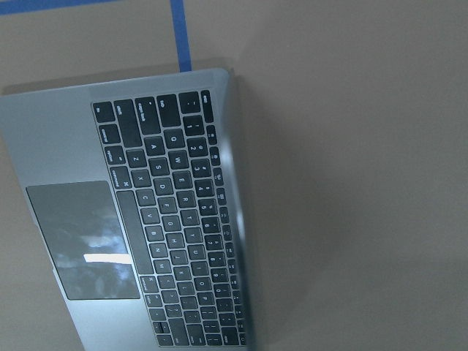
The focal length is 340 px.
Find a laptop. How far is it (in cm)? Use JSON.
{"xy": [124, 164], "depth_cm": 29.8}
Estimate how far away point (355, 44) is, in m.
0.25
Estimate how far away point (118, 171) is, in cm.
30.0
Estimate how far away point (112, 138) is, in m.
0.29
